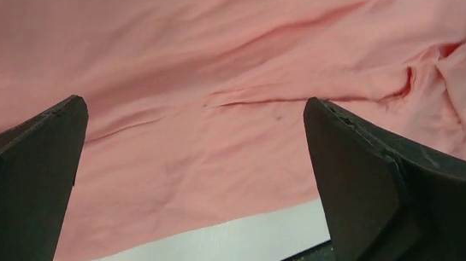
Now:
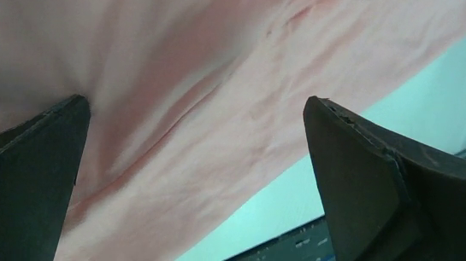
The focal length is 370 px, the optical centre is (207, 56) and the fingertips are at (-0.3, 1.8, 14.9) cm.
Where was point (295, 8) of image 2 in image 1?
[227, 98]
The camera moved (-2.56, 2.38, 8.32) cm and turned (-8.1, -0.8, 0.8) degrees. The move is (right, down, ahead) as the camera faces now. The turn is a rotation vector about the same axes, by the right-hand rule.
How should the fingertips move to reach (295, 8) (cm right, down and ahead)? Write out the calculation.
In image 1: (227, 98)
Lens distortion: small
Corrected for the turn = (227, 98) rotated by (8.1, 0.8, -0.8) degrees = (232, 45)
Disparity in x = 232 − 295 = -63 px
Pixels from centre = 232 − 207 = 25 px
Depth = (focal length × move right − pixels from centre × move ahead) / disparity = (370 × (-2.56) − 25 × 8.32) / (-63) = (-947.2 − 208) / (-63) = -1155.2 / (-63) = 18.3 cm
Right of the camera = (x − centre x) × depth / focal length = (295 − 207) × 18.3 / 370 = 4.4 cm
Down from the camera = (y − centre y) × depth / focal length = (8 − 56) × 18.3 / 370 = -2.4 cm
From the fingertips = (right, down, depth) − fingertips = (4.4, -2.4, 18.3) − (-0.3, 1.8, 14.9) = (4.7, -4.2, 3.4) cm
Between the fingers? no
